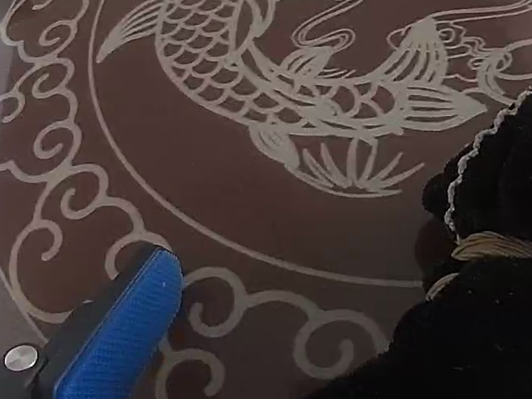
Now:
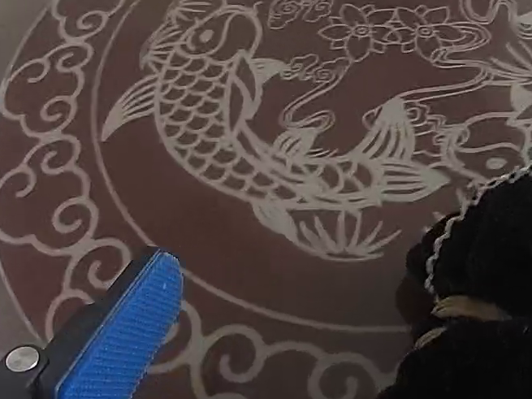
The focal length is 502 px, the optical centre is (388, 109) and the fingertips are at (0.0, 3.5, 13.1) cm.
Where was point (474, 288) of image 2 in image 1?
[507, 222]
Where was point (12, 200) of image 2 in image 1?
out of view
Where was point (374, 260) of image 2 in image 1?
[389, 197]
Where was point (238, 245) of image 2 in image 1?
[229, 174]
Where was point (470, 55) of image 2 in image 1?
out of view
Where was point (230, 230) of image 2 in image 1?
[221, 157]
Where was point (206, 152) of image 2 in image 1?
[206, 72]
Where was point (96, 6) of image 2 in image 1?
out of view
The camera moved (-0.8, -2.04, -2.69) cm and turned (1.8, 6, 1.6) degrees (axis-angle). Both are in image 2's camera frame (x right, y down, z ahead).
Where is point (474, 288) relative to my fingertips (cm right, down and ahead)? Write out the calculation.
Same point in image 1: (507, 222)
Lens distortion: too large to triangulate
Depth ≈ 11.0 cm
Right of the camera ≈ 2.0 cm
Down from the camera ≈ 4.2 cm
From the fingertips = (right, down, depth) − fingertips = (2.0, 4.2, 11.0) − (0.0, 3.5, 13.1) = (2.0, 0.7, -2.1) cm
If I closed now, would that point be between the fingertips? yes
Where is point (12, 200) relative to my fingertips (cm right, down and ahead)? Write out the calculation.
Same point in image 1: out of view, so can't triangulate
Depth ≈ 14.8 cm
Right of the camera ≈ -14.2 cm
Down from the camera ≈ 3.4 cm
From the fingertips = (right, down, depth) − fingertips = (-14.2, 3.4, 14.8) − (0.0, 3.5, 13.1) = (-14.2, -0.1, 1.7) cm
If I closed now, would that point be between the fingertips? no
